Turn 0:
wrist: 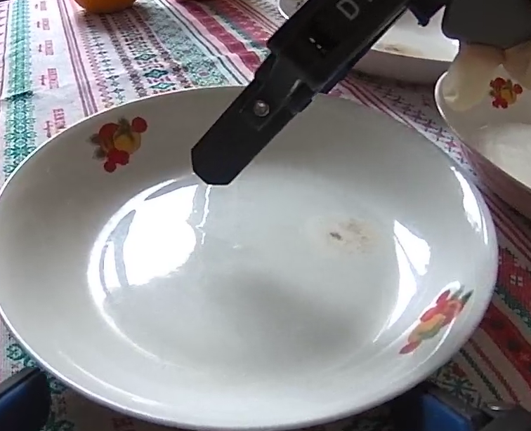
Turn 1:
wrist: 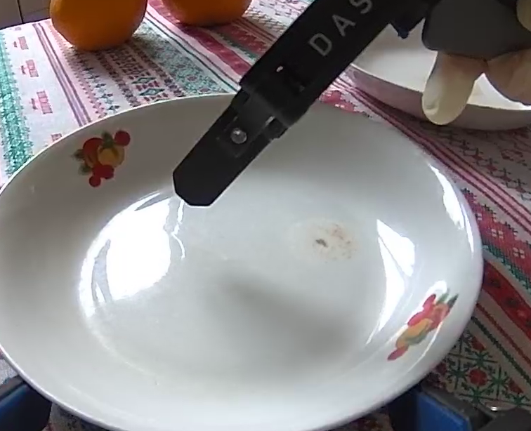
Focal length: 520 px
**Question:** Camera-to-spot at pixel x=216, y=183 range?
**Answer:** 17.2 centimeters.

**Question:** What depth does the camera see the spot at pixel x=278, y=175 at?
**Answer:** 23.4 centimeters.

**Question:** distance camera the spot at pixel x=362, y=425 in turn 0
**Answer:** 14.7 centimeters.

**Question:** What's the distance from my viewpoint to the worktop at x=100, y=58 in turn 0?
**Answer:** 36.4 centimeters.

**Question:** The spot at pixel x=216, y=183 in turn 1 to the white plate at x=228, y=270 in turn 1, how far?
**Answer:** 3.8 centimeters.

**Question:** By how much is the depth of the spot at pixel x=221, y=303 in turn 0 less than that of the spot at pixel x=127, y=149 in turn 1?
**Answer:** 5.1 centimeters.

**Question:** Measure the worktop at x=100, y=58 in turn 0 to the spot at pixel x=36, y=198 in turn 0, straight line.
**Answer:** 20.8 centimeters.

